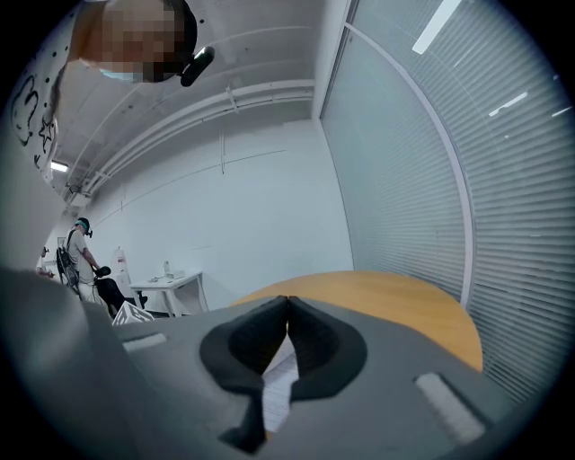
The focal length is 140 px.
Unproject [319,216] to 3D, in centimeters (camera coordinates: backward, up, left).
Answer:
(-168.5, 16.7, -38.8)

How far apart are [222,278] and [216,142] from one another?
204.8 centimetres

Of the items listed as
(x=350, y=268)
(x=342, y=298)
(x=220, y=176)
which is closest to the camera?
(x=342, y=298)

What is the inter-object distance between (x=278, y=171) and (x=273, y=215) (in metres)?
0.602

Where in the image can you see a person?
(82, 245)

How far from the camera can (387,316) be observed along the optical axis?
361mm

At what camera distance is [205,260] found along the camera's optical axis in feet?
5.571

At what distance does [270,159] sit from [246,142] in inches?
19.46

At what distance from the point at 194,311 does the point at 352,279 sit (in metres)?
2.275

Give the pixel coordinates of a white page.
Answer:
[278,383]

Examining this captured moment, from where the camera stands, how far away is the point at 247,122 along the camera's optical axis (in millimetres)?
1771

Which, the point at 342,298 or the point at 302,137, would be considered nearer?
the point at 342,298

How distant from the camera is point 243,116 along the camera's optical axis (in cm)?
177.7

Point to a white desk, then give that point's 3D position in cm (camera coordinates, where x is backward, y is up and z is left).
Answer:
[171,283], at (-116.9, -59.1, 130.1)

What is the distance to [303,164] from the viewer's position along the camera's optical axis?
5.637 feet

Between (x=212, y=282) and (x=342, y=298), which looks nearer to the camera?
(x=342, y=298)

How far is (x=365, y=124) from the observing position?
0.741m

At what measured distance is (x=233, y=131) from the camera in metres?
1.761

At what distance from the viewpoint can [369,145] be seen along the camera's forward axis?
779mm

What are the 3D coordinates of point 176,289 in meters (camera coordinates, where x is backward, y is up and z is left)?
(-1.670, -0.935, 1.756)
